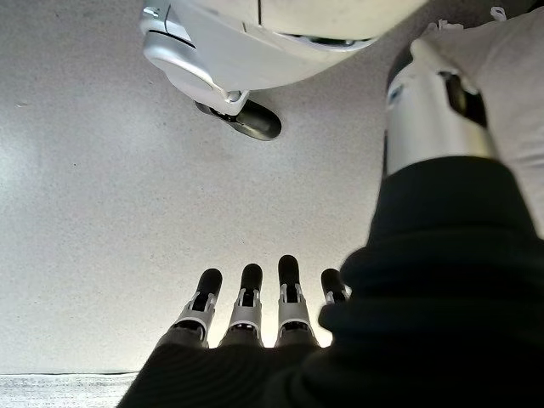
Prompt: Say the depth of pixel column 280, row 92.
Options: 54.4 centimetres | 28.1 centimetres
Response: 54.4 centimetres

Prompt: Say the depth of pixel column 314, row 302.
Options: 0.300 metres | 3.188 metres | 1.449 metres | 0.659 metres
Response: 0.659 metres

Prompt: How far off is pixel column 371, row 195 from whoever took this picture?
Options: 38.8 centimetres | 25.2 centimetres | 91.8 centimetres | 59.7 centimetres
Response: 59.7 centimetres

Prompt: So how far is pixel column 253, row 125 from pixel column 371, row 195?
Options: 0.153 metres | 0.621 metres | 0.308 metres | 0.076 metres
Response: 0.308 metres

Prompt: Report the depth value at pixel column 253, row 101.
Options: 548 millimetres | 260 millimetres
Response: 548 millimetres

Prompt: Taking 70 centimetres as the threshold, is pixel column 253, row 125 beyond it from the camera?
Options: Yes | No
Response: No

